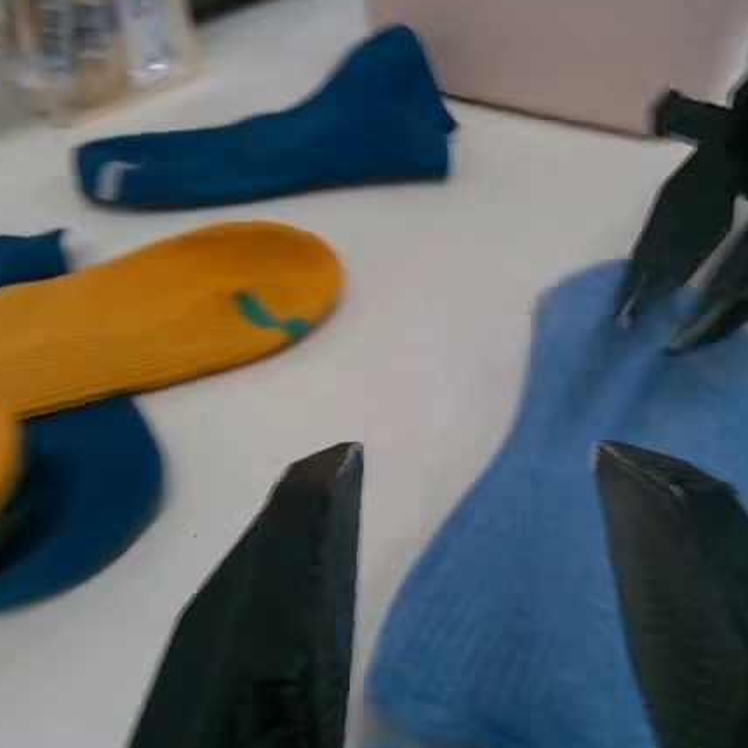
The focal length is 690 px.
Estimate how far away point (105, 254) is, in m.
0.31
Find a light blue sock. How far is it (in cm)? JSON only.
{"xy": [507, 707], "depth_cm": 15.6}
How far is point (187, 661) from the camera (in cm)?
6.0
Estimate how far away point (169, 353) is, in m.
0.25
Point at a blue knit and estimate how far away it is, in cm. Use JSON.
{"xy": [378, 124], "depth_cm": 34.7}
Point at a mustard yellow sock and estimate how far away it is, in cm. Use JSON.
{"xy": [204, 301], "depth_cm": 26.8}
